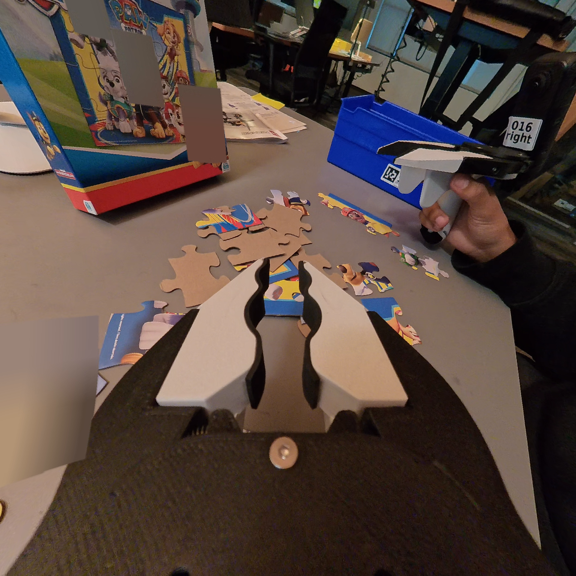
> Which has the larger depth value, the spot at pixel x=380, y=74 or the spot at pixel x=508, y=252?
The spot at pixel x=380, y=74 lies farther out.
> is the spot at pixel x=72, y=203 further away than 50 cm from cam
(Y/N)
N.
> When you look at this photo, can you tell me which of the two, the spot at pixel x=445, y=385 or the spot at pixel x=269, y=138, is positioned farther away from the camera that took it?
The spot at pixel x=269, y=138.
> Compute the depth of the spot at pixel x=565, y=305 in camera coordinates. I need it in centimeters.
About 29.9 cm.
